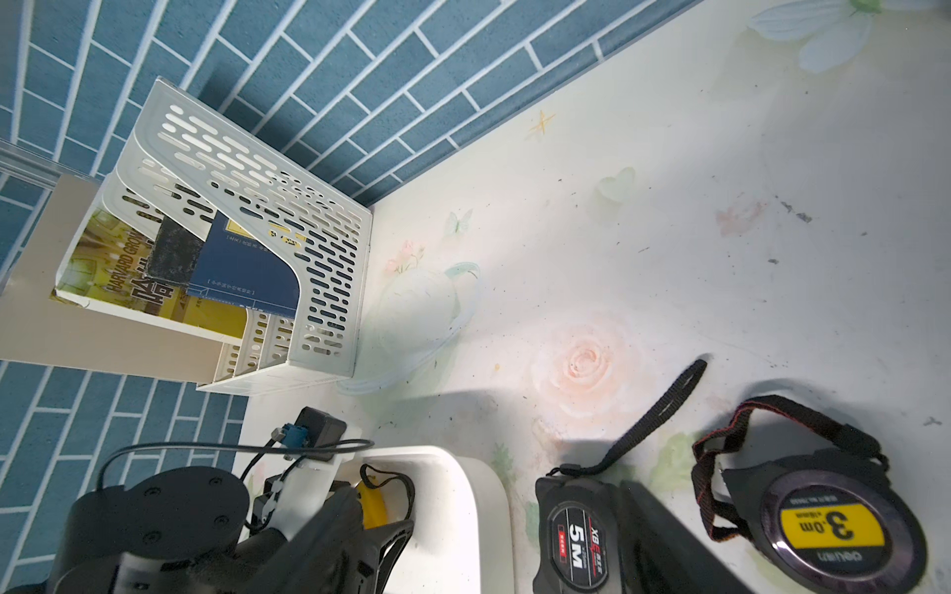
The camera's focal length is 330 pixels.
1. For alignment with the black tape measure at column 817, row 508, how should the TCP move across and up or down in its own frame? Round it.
The in-plane displacement from the gripper axis to the black tape measure at column 817, row 508 amounts to 16cm right and 6cm down.
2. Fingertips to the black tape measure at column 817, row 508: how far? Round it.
The distance separating the black tape measure at column 817, row 508 from the fingertips is 18cm.
